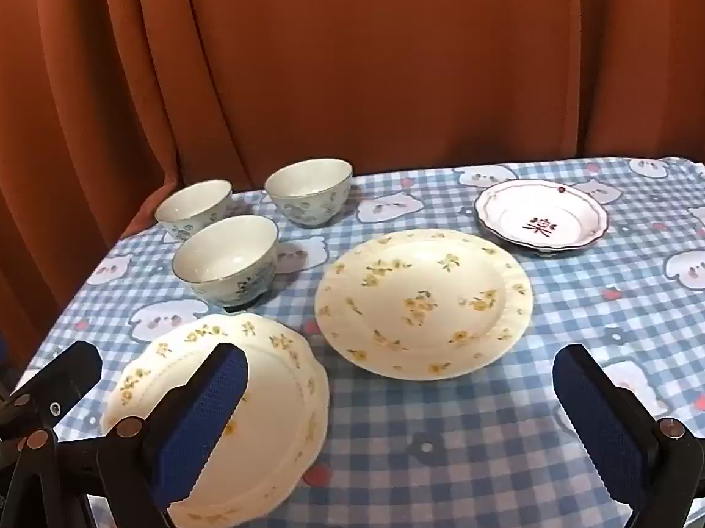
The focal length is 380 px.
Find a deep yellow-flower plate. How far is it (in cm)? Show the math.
Pixel: (410, 303)
Edges: (315, 304), (532, 304)
Apparent size = 532 - 315 = 217 px
Actual size ≈ 20.5 cm
Distance = focal length × actual size / apparent size = 380 × 20.5 / 217 = 35.9 cm
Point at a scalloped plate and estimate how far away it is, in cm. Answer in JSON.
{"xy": [274, 432], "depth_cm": 26.2}
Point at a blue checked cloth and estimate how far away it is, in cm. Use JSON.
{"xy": [464, 482], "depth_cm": 23.0}
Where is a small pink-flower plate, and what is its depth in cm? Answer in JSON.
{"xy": [546, 217], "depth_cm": 49.7}
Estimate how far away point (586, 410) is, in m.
0.08
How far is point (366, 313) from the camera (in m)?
0.37
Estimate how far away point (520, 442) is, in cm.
25.1
